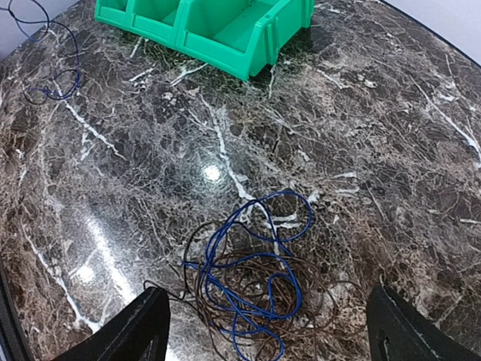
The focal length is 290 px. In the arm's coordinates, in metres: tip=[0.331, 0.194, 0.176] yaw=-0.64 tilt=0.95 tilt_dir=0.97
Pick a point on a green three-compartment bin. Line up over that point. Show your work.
Green three-compartment bin: pixel (228, 10)
Where the gripper would land: (279, 304)
Error right in the image ≈ -0.065 m
Error up in the image ≈ 0.377 m
Image right, in the arm's axes = (cos(yaw), sin(yaw)) = (cos(-0.64), sin(-0.64)) = (0.802, -0.597)
Image up, in the arm's axes = (-sin(yaw), cos(yaw)) = (0.597, 0.802)
Move = error right × image right + error up × image up = -0.065 × (0.802, -0.597) + 0.377 × (0.597, 0.802) = (0.173, 0.341) m
Goal = tip + move = (0.331, 0.194) + (0.173, 0.341) = (0.504, 0.535) m
Length of the move = √(0.173² + 0.341²) = 0.382 m
Lined up already (within 0.02 m)? 0.382 ≥ 0.02, so no
